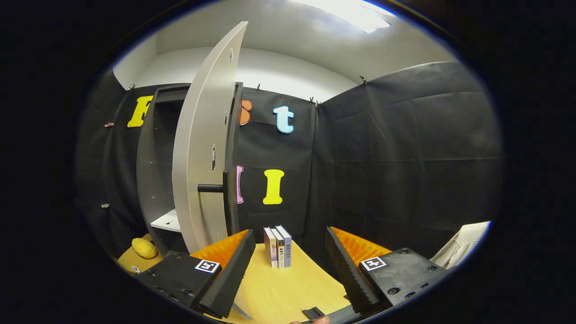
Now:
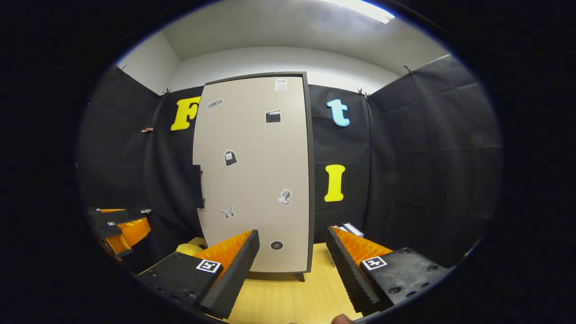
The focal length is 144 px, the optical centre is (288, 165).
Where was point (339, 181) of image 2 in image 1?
[277, 185]
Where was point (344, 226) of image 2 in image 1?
[276, 228]
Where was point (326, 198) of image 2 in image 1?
[265, 200]
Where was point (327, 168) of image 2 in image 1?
[266, 172]
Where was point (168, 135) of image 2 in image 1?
[124, 131]
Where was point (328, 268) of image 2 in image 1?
[265, 267]
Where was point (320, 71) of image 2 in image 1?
[278, 76]
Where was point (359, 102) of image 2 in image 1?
[308, 110]
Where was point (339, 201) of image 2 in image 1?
[277, 204]
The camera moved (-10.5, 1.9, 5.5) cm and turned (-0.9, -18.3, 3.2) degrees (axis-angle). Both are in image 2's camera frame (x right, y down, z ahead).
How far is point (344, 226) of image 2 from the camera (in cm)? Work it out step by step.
Same point in image 1: (276, 228)
Lens distortion: too large to triangulate
Depth by eye ≈ 62.4 cm
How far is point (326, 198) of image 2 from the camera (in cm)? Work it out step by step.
Same point in image 1: (265, 200)
Lens distortion: too large to triangulate
Depth by eye ≈ 102.6 cm
